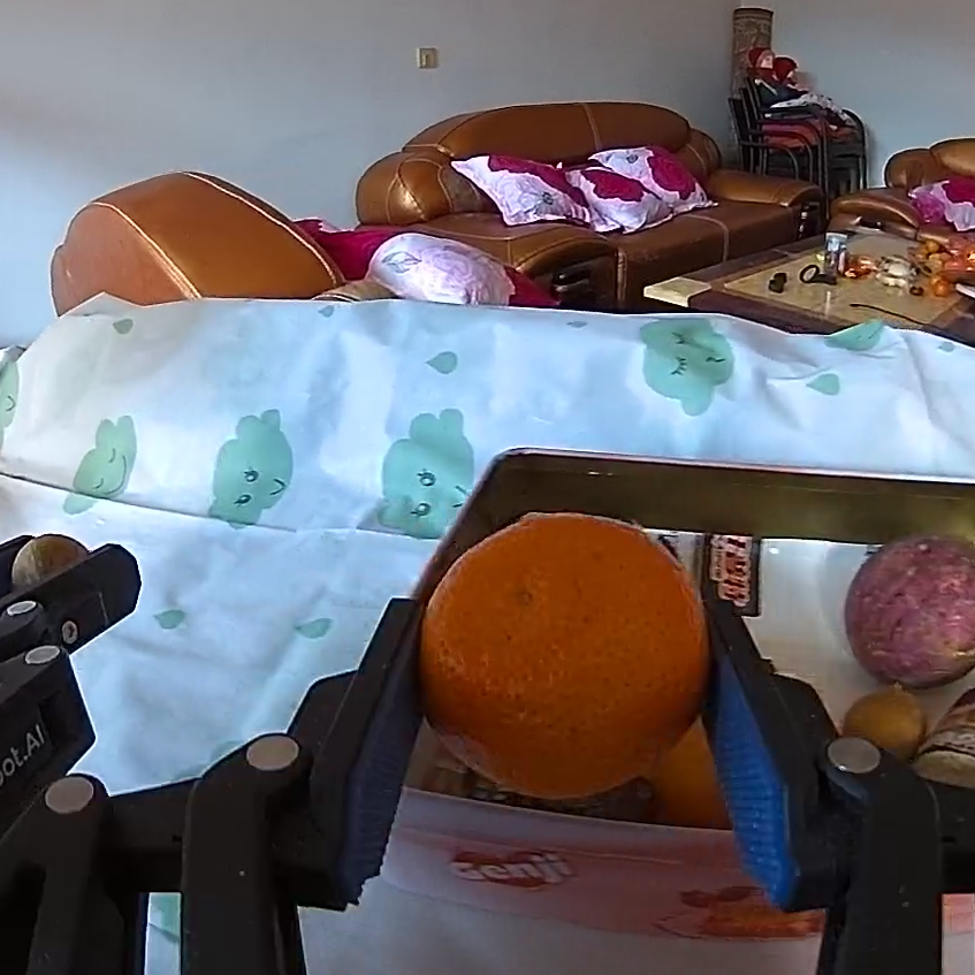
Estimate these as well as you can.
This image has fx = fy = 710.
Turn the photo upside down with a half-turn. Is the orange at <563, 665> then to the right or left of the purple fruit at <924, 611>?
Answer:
Right
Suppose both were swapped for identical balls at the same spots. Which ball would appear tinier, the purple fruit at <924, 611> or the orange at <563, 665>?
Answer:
The purple fruit
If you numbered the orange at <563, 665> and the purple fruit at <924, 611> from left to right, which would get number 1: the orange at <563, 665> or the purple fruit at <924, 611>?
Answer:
The orange
